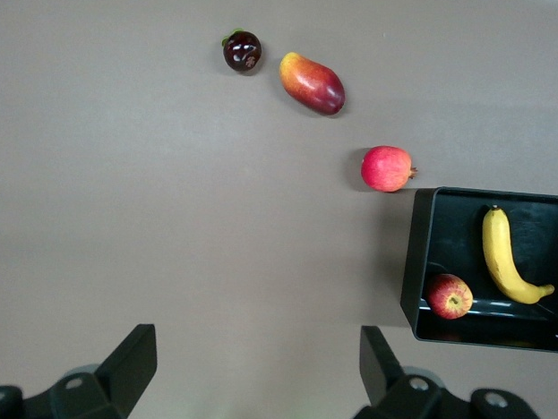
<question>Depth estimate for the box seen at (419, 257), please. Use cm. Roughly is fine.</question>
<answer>Roughly 55 cm from the viewpoint.</answer>
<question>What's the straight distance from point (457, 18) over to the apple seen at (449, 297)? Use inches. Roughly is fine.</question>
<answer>Around 18 in.</answer>
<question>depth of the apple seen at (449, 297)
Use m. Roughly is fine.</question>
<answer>It's roughly 0.56 m from the lens.</answer>
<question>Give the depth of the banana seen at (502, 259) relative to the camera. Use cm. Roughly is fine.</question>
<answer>The camera is 56 cm from the banana seen at (502, 259).</answer>
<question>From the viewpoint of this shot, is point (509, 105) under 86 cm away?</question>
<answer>yes</answer>
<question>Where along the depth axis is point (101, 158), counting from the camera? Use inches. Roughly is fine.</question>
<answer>Point (101, 158) sits about 24 in away.</answer>
